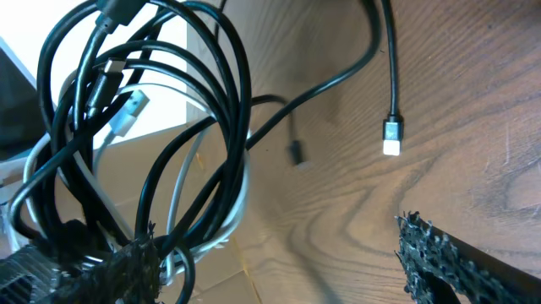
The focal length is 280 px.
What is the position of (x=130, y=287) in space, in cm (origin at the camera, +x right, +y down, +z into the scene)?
(-4.1, 4.1, 8.1)

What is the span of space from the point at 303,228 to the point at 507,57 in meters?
0.355

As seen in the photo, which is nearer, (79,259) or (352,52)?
(79,259)

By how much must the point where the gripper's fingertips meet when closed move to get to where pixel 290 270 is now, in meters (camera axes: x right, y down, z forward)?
(0.047, 0.215, 0.476)

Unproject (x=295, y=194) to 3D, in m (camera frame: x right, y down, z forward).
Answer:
(0.043, 0.069, 0.435)

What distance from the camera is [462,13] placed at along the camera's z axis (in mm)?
159

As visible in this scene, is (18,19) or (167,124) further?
(167,124)

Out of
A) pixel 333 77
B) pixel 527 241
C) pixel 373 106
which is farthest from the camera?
pixel 333 77

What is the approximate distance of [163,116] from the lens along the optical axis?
99.8 centimetres

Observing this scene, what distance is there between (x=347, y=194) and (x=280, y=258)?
0.350m

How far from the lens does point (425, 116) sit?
0.658 ft

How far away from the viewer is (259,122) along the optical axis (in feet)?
1.535

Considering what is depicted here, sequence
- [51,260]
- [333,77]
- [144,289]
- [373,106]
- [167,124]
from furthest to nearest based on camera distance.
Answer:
[167,124], [333,77], [373,106], [51,260], [144,289]

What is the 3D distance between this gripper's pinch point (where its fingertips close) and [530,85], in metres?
0.162

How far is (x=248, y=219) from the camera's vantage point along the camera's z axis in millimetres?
726

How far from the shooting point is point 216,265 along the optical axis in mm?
934

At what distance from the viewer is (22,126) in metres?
0.833

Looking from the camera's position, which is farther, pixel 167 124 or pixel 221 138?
pixel 167 124

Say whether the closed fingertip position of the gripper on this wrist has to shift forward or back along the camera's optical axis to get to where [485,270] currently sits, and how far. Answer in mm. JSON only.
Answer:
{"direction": "back", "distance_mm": 37}

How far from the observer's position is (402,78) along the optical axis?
0.677 ft

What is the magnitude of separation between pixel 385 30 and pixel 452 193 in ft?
0.433

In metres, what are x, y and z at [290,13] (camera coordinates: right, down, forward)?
(0.024, -0.151, 0.300)

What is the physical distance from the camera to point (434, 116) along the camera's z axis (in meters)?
0.194

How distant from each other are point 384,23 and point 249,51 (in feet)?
0.798

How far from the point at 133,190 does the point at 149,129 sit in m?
0.233

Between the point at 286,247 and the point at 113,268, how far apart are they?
0.504 metres

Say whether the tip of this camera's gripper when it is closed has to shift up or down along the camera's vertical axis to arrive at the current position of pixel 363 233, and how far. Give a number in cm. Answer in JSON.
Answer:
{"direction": "down", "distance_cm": 5.9}
